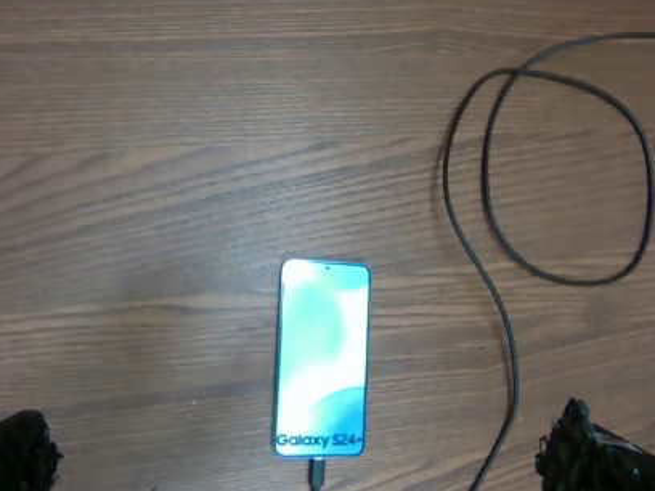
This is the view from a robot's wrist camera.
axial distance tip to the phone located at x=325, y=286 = 30.7 centimetres.
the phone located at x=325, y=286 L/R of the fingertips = Right.
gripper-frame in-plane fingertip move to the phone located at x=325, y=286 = Right 1.3 centimetres; down 14.0 centimetres.
